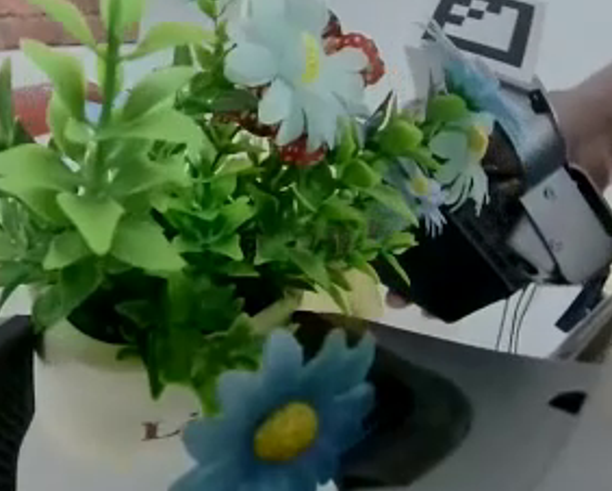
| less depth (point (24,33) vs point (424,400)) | point (424,400) |
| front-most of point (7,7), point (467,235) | point (467,235) |
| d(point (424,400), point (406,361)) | 1 cm |
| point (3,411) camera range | 6 cm |
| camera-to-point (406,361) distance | 8 cm |
